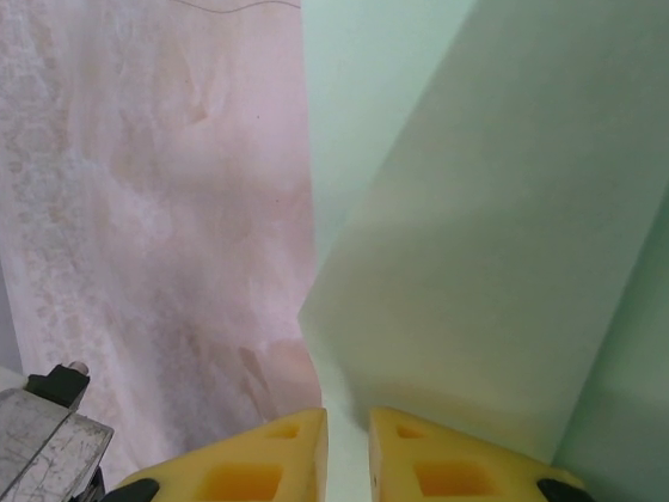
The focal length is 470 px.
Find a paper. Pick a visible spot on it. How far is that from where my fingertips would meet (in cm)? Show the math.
Where the fingertips would meet: at (351, 430), depth ≈ 9.3 cm
Paper: at (462, 300), depth ≈ 7.5 cm
Forward = object depth - fingertip depth = 7.5 - 9.3 = -1.8 cm
Right of the fingertips ≈ 1.8 cm
Down from the fingertips ≈ -2.8 cm
Distance = sqrt(forward^2 + right^2 + down^2) = sqrt((-1.8)^2 + 1.8^2 + (-2.8)^2) = 3.8 cm
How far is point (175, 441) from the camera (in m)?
0.191
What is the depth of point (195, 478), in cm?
6.4
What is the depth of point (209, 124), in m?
0.124
